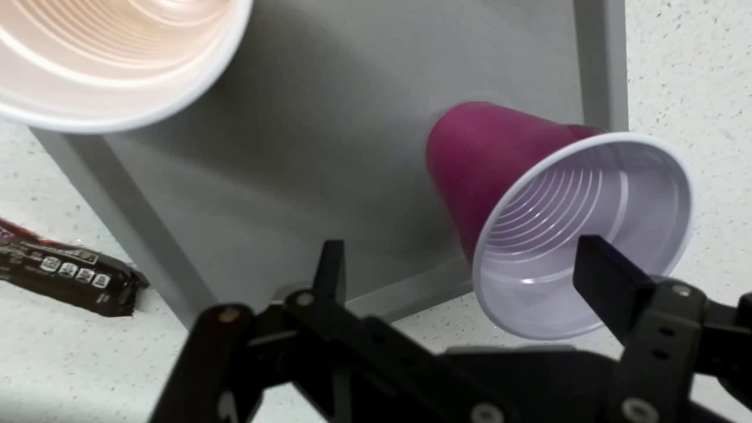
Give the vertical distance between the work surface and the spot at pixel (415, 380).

19.1 cm

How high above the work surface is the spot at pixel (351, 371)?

17.9 cm

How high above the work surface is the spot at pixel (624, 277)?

15.5 cm

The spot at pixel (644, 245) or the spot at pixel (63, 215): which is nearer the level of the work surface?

the spot at pixel (63, 215)

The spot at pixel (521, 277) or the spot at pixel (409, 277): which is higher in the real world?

the spot at pixel (521, 277)

